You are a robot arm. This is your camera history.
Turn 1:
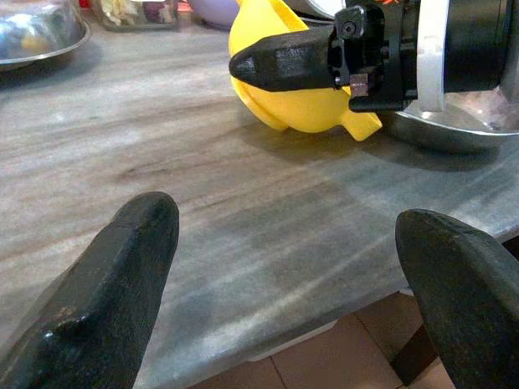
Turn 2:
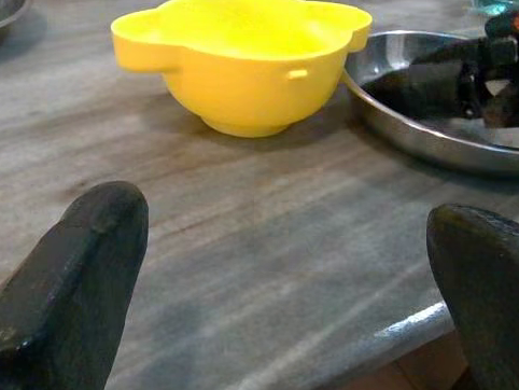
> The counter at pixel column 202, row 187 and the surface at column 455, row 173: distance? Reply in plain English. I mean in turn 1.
Around 7.1 inches, point to point.
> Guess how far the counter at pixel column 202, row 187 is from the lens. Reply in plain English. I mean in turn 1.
Somewhere near 8.0 inches.
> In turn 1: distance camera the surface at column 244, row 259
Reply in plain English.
The depth is 6.5 inches.
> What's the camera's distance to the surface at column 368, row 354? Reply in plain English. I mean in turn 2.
Approximately 6.1 inches.
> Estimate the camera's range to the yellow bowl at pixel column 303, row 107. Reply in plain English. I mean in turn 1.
Estimated at 8.4 inches.
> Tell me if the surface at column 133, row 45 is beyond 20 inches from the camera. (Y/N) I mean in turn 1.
N.
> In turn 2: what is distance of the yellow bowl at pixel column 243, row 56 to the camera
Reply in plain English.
7.6 inches or so.
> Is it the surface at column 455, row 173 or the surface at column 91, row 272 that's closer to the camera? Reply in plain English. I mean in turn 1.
The nearer one is the surface at column 91, row 272.
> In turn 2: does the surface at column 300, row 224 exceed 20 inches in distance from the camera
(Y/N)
N.
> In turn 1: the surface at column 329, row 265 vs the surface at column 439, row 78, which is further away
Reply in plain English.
I'd go with the surface at column 329, row 265.
